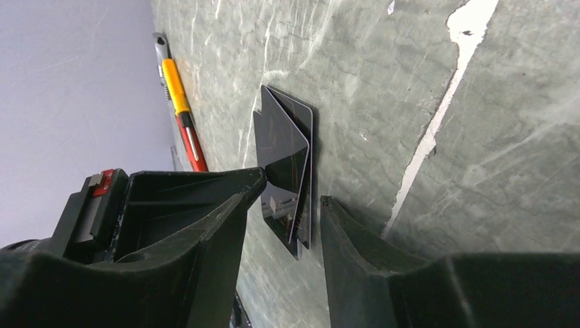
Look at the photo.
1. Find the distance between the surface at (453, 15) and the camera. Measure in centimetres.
7.5
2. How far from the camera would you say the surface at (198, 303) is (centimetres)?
7.7
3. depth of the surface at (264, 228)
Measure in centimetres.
25.3
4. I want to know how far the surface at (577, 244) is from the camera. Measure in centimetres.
6.4
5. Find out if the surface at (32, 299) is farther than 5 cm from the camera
No.
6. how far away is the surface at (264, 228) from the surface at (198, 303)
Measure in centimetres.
17.7
